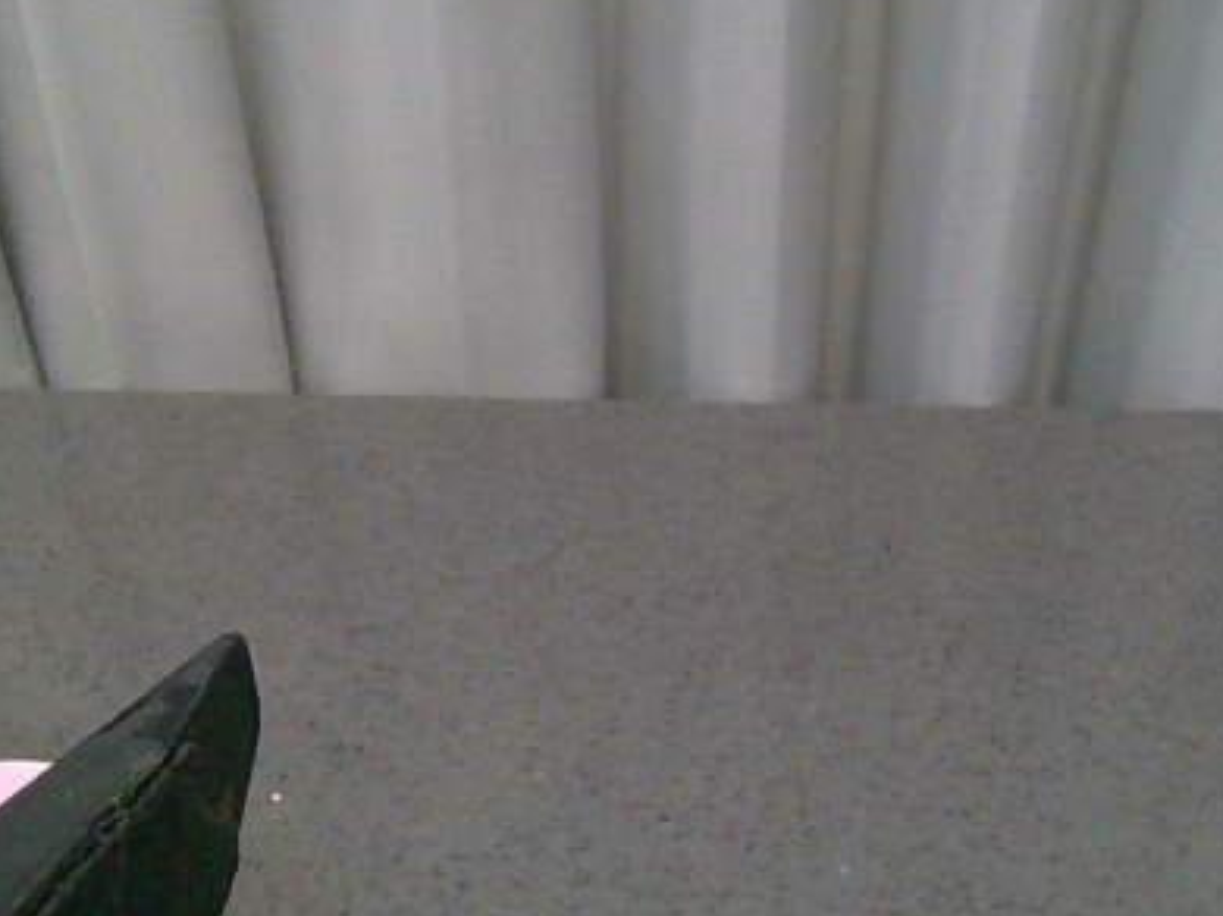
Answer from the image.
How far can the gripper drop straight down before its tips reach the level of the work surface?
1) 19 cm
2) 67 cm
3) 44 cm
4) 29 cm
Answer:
4) 29 cm
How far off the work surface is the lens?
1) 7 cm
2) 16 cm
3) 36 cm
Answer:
3) 36 cm
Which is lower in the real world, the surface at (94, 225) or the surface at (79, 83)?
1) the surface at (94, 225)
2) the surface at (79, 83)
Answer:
1) the surface at (94, 225)
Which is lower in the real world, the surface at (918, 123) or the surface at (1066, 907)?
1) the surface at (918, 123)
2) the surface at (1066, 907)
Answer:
2) the surface at (1066, 907)
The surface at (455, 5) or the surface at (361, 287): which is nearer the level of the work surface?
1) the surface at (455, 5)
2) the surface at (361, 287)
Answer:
2) the surface at (361, 287)
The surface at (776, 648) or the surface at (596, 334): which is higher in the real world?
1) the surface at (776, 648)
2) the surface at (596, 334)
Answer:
2) the surface at (596, 334)
